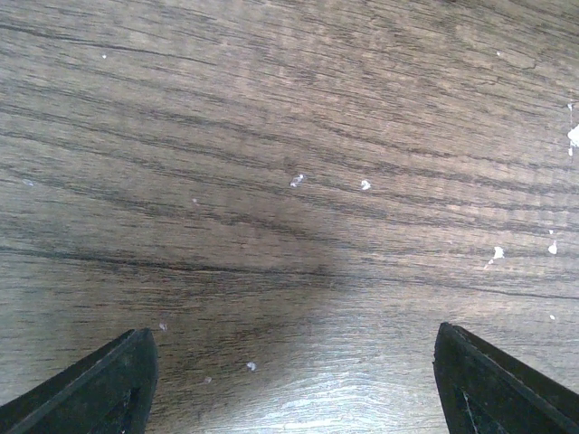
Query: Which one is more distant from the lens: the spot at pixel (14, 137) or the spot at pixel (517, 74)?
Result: The spot at pixel (517, 74).
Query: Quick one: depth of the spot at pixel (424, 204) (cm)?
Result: 13.7 centimetres.
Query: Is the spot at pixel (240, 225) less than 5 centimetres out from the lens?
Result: Nope.
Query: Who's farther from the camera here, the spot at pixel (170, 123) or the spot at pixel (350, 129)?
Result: The spot at pixel (350, 129).
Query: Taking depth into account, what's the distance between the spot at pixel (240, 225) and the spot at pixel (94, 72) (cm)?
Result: 6.2 centimetres.
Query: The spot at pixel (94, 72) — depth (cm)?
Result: 10.2 centimetres.
